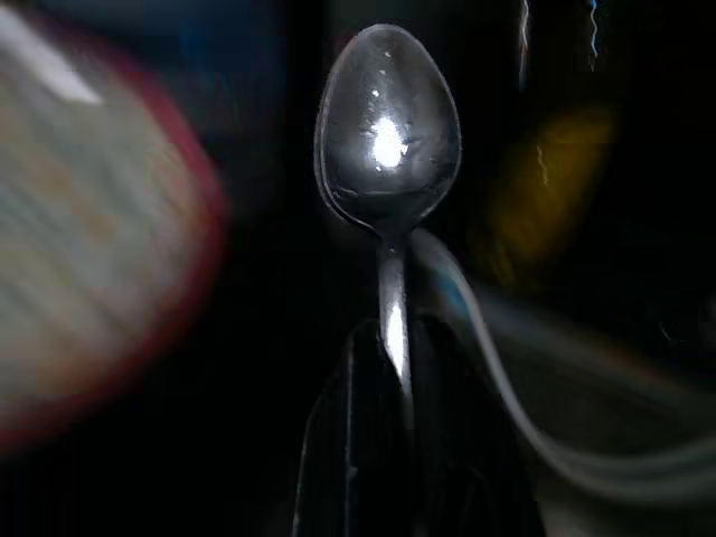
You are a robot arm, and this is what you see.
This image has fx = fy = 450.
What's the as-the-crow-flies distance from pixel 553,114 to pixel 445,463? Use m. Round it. 0.37
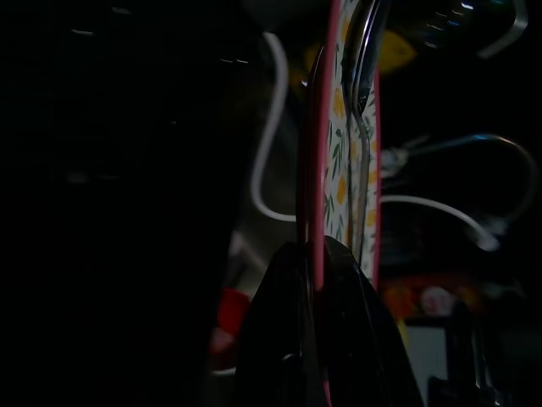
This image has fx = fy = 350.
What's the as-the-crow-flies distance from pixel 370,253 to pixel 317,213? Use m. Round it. 0.16
